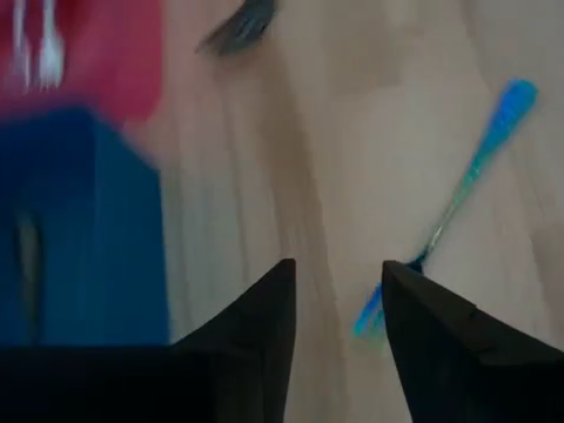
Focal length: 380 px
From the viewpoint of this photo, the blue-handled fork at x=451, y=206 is 0.21 m away.
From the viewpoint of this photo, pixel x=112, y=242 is 0.19 m away.
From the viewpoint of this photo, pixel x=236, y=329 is 0.07 m away.
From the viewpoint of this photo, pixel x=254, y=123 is 0.25 m away.
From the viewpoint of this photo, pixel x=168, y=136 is 0.27 m away.
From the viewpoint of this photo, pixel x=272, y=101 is 0.25 m away.
